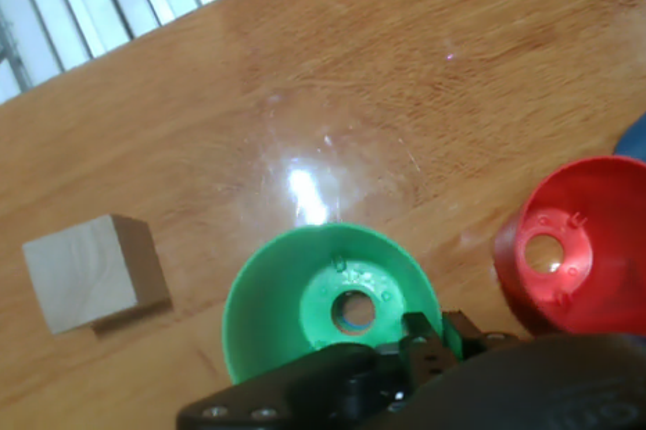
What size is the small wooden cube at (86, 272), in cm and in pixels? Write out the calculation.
Physical span ≈ 6.3 cm
Endpoints: (34, 289), (154, 251)
Apparent span = √((154 − 34)² + (289 − 251)²) = 126 px
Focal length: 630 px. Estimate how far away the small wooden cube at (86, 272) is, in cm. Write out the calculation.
Depth = focal length × physical span ÷ apparent span = 630 × 6.3 ÷ 126 = 31.5 cm
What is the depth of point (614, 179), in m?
0.284
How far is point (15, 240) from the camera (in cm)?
36.9
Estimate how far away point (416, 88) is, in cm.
36.7
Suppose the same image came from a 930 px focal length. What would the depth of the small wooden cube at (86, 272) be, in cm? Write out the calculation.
Depth = focal length × physical span ÷ apparent span = 930 × 6.3 ÷ 126 = 46.5 cm
